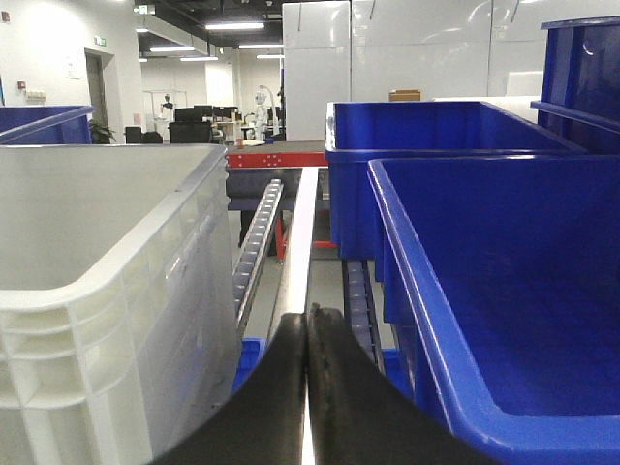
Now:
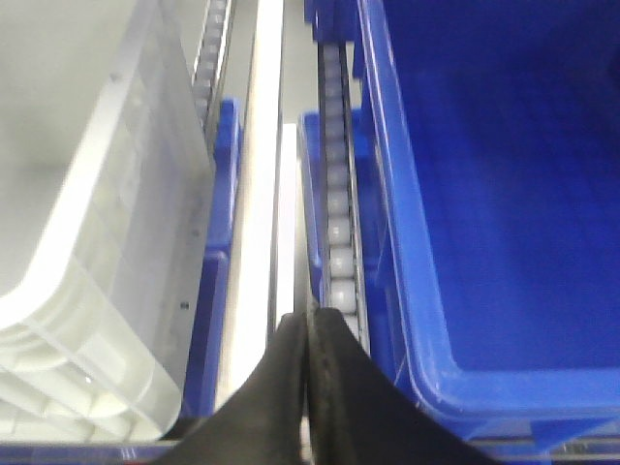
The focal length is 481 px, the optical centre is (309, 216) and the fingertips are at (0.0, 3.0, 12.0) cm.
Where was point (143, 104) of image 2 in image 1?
[195, 225]
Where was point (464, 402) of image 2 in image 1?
[515, 443]
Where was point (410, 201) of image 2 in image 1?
[433, 294]
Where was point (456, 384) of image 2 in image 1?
[505, 426]
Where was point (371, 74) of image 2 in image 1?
[389, 227]
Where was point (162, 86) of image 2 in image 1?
[209, 227]
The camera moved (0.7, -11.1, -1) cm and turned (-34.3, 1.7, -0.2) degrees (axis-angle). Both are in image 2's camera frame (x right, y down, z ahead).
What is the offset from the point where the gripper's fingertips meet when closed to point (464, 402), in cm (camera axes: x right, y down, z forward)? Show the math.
In image 1: (515, 443)
Lens distortion: small
Without the rotation = (515, 443) rotated by (34.3, -1.7, 0.2) degrees = (481, 139)
Parallax in y = 139 - 402 = -263 px
Pixels from centre = 139 - 216 = -77 px
Depth = (focal length * move down - pixels from centre * move ahead) / parallax = (481 * (-11.1) - (-77) * (-1)) / (-263) = (-5339.1 - 77) / (-263) = -5416.1 / (-263) = 20.6 cm
Right of the camera = (x - centre x) * depth / focal length = (464 - 309) * 20.6 / 481 = 6.6 cm
Down from the camera = (y - centre y) * depth / focal length = (402 - 216) * 20.6 / 481 = 8.0 cm
Offset = (right, down, depth) - fingertips = (6.6, 8.0, 20.6) - (0.0, 3.0, 12.0) = (6.6, 5.0, 8.6) cm
Between the fingers? no
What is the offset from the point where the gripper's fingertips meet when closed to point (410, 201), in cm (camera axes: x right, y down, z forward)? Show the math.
In image 1: (433, 294)
Lens distortion: small
Without the rotation = (433, 294) rotated by (34.3, -1.7, 0.2) degrees = (428, -8)
Parallax in y = -8 - 201 = -209 px
Pixels from centre = -8 - 216 = -224 px
Depth = (focal length * move down - pixels from centre * move ahead) / parallax = (481 * (-11.1) - (-224) * (-1)) / (-209) = (-5339.1 - 224) / (-209) = -5563.1 / (-209) = 26.6 cm
Right of the camera = (x - centre x) * depth / focal length = (410 - 309) * 26.6 / 481 = 5.6 cm
Down from the camera = (y - centre y) * depth / focal length = (201 - 216) * 26.6 / 481 = -0.8 cm
Offset = (right, down, depth) - fingertips = (5.6, -0.8, 26.6) - (0.0, 3.0, 12.0) = (5.6, -3.8, 14.6) cm
Between the fingers? no
